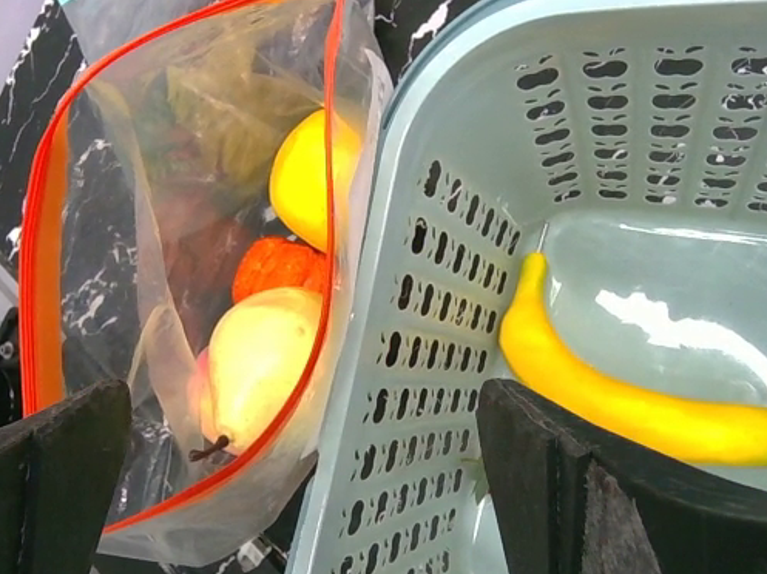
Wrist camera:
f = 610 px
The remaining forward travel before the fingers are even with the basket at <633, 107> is 12.2 centimetres.
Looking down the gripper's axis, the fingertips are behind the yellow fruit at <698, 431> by 4.9 centimetres.
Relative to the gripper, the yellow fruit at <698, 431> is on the right.
